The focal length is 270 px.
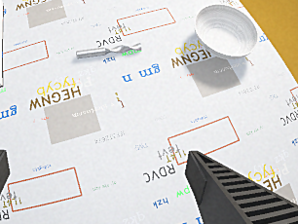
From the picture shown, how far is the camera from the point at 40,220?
0.987 feet

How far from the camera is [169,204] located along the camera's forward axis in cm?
32.4

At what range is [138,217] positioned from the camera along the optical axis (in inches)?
12.38

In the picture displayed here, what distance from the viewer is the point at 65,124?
35.7 centimetres

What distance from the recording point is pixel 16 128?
34.8 centimetres

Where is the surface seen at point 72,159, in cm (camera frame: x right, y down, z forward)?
(-9.7, 6.2, 33.8)

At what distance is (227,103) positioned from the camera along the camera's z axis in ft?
1.268

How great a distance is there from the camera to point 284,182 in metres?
0.343

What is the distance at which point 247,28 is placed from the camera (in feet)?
1.384

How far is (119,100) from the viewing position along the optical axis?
37.7 centimetres

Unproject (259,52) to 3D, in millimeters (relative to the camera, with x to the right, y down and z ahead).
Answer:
(190, -96, 431)

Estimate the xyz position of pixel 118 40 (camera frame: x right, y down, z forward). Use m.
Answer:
(-0.047, -0.114, 0.421)
